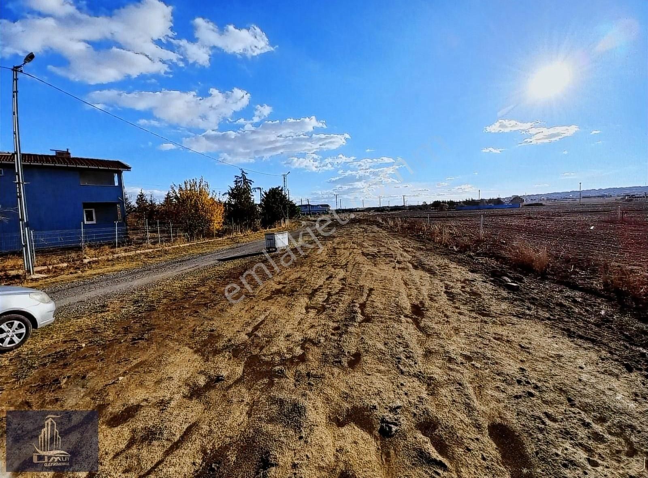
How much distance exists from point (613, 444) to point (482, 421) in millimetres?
937

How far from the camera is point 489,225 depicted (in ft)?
76.6

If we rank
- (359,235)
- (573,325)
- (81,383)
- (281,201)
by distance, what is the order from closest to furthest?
(81,383), (573,325), (359,235), (281,201)

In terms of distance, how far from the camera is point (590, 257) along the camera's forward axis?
863 centimetres

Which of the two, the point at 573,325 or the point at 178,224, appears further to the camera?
the point at 178,224

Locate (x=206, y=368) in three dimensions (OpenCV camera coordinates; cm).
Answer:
(-148, 162, 361)

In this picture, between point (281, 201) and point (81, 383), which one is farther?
point (281, 201)

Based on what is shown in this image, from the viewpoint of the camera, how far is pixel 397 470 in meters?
2.11

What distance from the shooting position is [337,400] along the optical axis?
9.48ft

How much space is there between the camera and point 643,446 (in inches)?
89.6

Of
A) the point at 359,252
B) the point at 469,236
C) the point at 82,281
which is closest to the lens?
the point at 82,281

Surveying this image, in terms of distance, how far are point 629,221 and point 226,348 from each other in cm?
2859

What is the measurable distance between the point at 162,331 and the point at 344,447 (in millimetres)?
3773

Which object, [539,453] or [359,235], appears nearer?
[539,453]

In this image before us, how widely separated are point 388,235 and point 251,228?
1465cm

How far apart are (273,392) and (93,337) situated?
11.9 ft

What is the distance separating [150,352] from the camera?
405cm

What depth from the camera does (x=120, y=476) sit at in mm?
2121

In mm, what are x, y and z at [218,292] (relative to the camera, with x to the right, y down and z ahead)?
(-2609, 1312, 7074)

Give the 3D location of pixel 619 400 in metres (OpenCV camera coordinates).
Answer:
(2.86, 1.57, 2.79)

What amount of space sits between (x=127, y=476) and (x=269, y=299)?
4.25 m

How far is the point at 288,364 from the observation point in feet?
11.8

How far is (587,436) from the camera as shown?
2.37 meters
